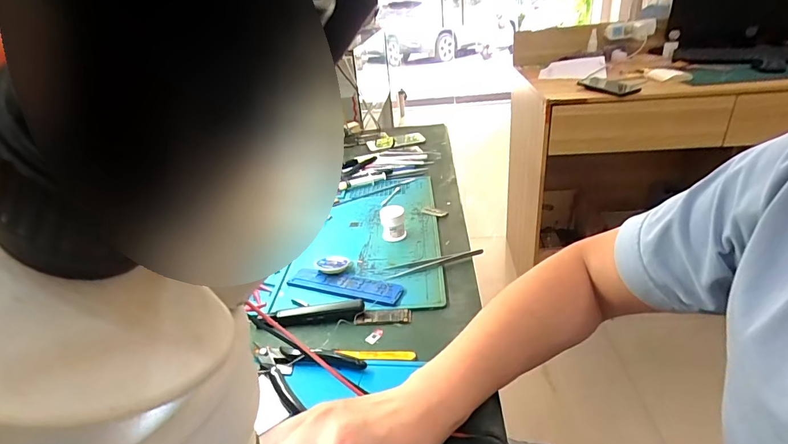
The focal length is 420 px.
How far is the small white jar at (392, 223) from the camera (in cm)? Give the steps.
Edge pixels: (392, 204), (392, 242)
Physical size ≈ 5.5 cm
Apparent size = 242 - 204 = 38 px
Depth = focal length × physical size / apparent size = 420 × 5.5 / 38 = 60.8 cm
